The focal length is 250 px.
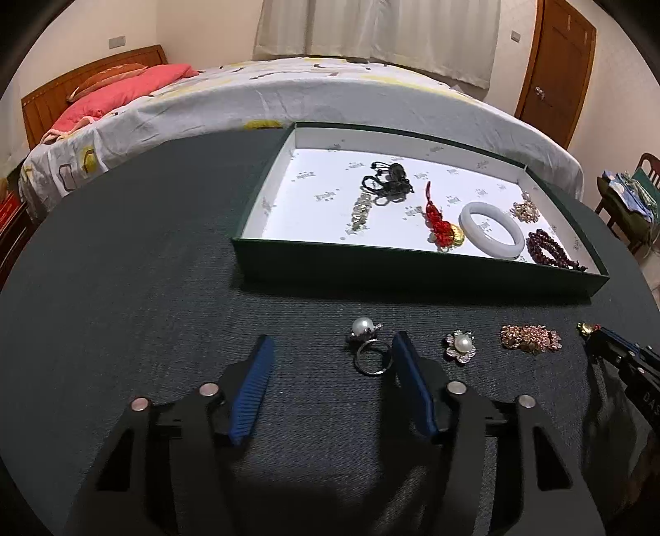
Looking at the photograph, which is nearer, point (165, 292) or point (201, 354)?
point (201, 354)

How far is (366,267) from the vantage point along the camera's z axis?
0.439 feet

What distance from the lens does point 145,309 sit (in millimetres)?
131

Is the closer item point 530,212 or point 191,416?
point 191,416

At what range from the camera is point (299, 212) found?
0.19 metres

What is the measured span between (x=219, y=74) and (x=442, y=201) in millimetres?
1054

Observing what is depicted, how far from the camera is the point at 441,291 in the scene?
0.15m

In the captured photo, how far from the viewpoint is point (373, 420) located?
10.4 centimetres

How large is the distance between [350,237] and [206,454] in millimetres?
157

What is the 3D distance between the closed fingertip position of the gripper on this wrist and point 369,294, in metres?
0.04

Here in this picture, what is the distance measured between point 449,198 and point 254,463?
0.26 meters

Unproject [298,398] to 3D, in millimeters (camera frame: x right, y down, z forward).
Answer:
(-17, 58, 109)

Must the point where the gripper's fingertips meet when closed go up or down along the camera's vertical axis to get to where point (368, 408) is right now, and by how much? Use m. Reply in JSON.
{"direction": "down", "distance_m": 0.028}

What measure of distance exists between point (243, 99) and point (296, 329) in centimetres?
47.2

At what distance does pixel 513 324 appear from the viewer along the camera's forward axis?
0.14 metres

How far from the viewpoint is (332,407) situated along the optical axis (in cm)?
10.8

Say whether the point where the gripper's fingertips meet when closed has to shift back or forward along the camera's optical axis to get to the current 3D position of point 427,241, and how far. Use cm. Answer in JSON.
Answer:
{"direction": "forward", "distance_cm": 5.0}

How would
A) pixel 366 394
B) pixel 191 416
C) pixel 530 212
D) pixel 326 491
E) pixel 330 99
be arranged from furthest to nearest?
pixel 330 99 → pixel 530 212 → pixel 366 394 → pixel 326 491 → pixel 191 416

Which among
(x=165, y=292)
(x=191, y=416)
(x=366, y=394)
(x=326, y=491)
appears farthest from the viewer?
(x=165, y=292)

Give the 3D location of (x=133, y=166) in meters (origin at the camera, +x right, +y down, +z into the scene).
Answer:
(-0.334, -0.183, 0.293)

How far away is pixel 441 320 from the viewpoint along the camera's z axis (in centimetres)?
14.0

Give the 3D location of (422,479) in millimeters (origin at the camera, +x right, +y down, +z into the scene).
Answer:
(41, 95, 84)

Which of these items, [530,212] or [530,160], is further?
[530,160]

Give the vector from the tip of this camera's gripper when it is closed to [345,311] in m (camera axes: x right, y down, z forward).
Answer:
(0.007, -0.015, 0.011)

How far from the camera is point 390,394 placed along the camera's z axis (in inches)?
4.41

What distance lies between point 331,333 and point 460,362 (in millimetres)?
74

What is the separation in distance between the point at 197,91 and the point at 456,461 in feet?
2.08
